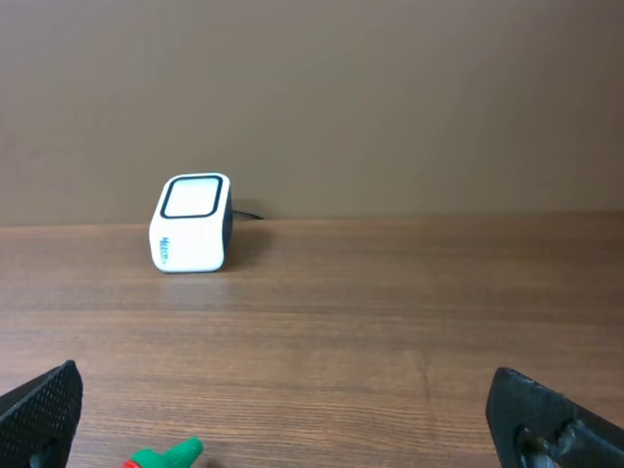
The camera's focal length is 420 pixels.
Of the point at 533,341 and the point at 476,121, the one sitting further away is the point at 476,121.
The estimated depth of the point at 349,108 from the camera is 0.567m.
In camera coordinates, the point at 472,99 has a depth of 0.556m.
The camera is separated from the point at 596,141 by 0.573m.
